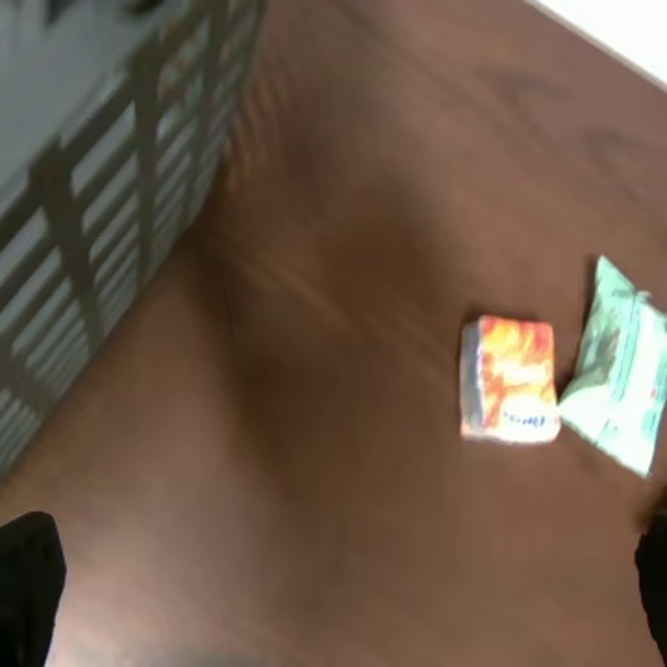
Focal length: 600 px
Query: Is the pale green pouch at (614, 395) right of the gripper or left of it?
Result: right
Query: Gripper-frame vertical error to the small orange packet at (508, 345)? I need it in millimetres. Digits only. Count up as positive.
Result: -97
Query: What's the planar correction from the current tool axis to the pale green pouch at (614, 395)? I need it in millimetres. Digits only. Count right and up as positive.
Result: (167, -125)
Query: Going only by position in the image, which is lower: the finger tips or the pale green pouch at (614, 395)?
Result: the finger tips
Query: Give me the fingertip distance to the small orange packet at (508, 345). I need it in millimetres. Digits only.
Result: 296
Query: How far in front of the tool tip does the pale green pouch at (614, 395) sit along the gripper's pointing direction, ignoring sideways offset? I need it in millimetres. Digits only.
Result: 247
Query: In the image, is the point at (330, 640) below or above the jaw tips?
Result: below
